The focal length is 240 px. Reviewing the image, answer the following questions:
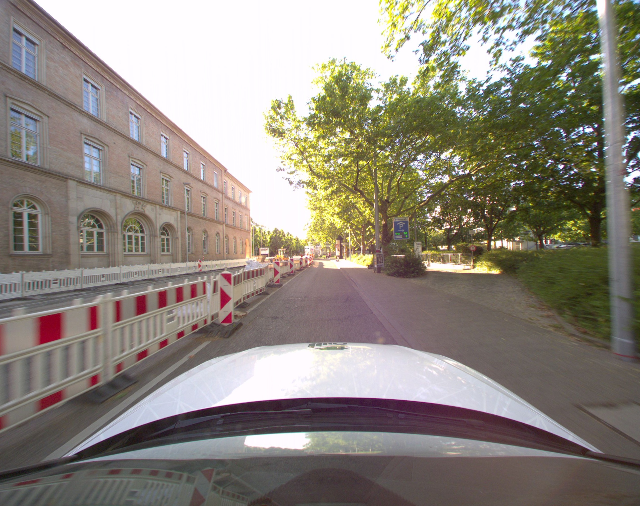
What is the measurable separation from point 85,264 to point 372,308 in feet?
56.5

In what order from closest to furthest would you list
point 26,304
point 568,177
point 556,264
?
point 556,264
point 26,304
point 568,177

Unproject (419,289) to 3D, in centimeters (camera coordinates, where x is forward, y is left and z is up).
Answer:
(896, -354, -141)

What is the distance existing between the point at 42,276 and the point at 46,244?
3.27 metres

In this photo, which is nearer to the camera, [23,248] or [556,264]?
[556,264]

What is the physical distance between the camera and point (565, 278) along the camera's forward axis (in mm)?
4527

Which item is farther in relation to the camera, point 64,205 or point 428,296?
point 64,205

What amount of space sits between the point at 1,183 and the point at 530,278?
20.1 m

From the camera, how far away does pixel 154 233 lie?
1953 centimetres

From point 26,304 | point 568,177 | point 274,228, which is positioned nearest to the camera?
point 26,304

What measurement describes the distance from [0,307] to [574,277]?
16.5m

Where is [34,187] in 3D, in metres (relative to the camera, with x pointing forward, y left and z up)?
(11.56, 13.97, 3.03)

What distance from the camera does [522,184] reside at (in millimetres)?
16532

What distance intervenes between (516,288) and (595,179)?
349 inches

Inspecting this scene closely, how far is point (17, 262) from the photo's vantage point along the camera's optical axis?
10789mm

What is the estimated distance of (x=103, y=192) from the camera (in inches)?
593

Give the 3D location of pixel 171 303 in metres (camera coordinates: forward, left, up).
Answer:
(3.89, 2.48, -0.84)

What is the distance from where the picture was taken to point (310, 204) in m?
31.5

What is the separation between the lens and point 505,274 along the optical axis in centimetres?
1284

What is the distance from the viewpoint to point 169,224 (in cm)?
2118

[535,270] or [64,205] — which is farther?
[64,205]

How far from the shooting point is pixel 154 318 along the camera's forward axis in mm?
3437

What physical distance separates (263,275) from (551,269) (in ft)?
28.2
